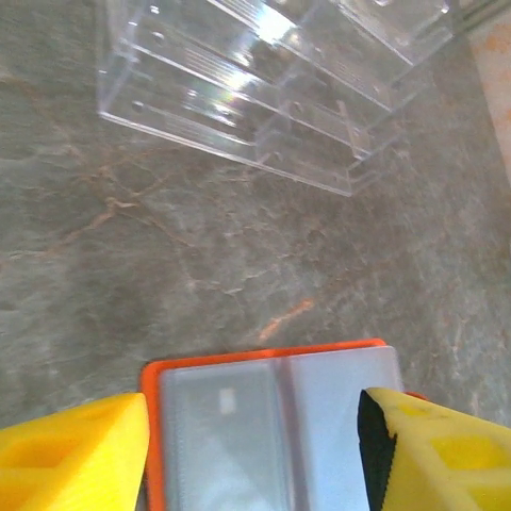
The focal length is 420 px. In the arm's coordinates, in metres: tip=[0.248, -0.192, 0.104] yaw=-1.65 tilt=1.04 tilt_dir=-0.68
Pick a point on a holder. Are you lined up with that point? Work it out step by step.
Holder: at (261, 367)
Going straight down, the gripper lands at: (83, 409)
Error right in the image ≈ 0.083 m
Error up in the image ≈ 0.019 m
Image right, in the arm's axes = (cos(yaw), sin(yaw)) = (cos(-1.65), sin(-1.65)) = (-0.079, -0.997)
Image up, in the arm's axes = (-sin(yaw), cos(yaw)) = (0.997, -0.079)
Move = error right · image right + error up · image up = 0.083 · (-0.079, -0.997) + 0.019 · (0.997, -0.079) = (0.012, -0.084) m
Goal = tip + move = (0.248, -0.192) + (0.012, -0.084) = (0.260, -0.276) m
Length of the move = √(0.012² + (-0.084)²) = 0.085 m
Lined up (within 0.02 m)? 0.085 ≥ 0.02, so no
